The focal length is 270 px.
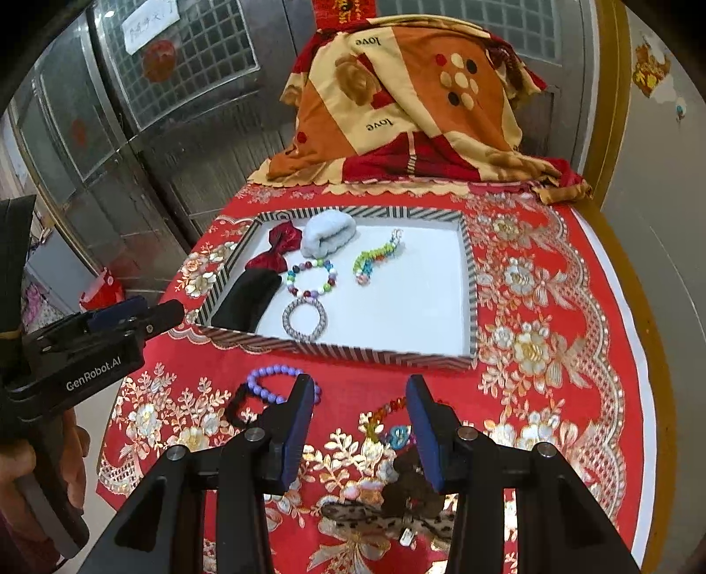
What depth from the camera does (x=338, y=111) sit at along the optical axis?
1.589ft

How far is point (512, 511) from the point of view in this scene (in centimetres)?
16.8

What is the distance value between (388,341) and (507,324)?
0.466ft

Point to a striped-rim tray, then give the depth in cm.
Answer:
(471, 282), 28.6 cm

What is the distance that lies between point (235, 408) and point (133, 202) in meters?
1.291

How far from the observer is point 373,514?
17.8 cm

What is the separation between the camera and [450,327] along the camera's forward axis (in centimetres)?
29.0

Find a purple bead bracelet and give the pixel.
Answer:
(269, 382)

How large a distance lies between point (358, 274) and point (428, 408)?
0.841 feet

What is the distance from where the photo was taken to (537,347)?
10.12 inches

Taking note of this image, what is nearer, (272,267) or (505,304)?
(505,304)

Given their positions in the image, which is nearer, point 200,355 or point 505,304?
point 505,304

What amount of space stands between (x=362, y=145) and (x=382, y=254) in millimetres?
332

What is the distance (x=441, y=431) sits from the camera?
7.9 centimetres

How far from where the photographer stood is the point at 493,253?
34.7 cm

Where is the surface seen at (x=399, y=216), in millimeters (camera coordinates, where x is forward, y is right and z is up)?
(381, 64, 144)

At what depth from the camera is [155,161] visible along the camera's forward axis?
797 mm

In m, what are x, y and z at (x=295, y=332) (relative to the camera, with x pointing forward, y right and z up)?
(0.310, -0.070, -0.022)

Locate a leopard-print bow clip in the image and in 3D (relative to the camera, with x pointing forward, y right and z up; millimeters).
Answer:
[384,521], at (173, 23, -169)

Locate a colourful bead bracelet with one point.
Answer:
(390, 419)

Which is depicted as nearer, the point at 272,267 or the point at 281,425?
the point at 281,425
